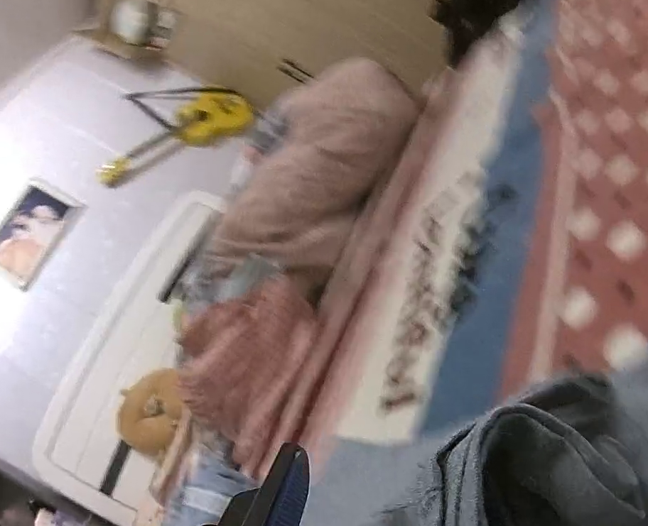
Operator: Out of pixel (573,148) and pixel (71,183), which one is the farther away?
Robot: Pixel (71,183).
Operator: Pixel (386,426) is how far from the camera? Round it.
Robot: 30 cm.
Operator: Could you tell me how far apart pixel (386,426) and pixel (437,233) really are? Round it.
Robot: 22 cm.
Operator: Guess how far pixel (420,393) is from the lens. Round it.
Robot: 29 cm.
